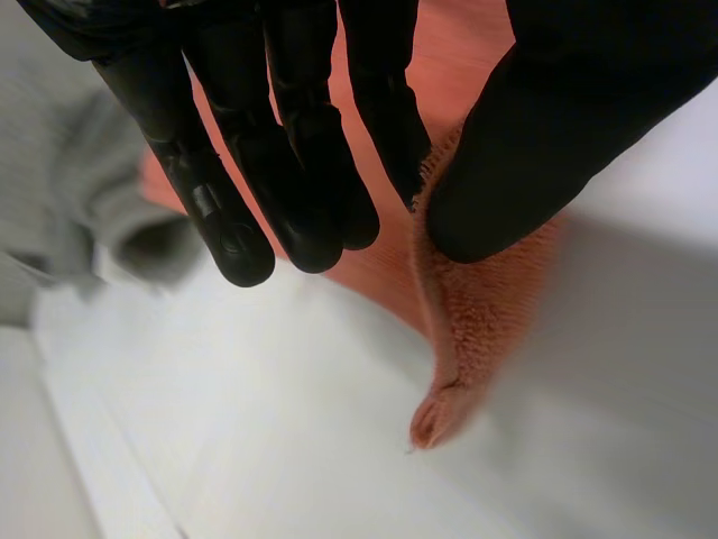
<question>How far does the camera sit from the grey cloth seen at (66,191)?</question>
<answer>Roughly 39.7 cm from the viewpoint.</answer>
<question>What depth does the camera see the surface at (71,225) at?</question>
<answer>I'd estimate 44.1 cm.</answer>
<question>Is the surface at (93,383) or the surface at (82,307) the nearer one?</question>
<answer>The nearer one is the surface at (93,383).</answer>
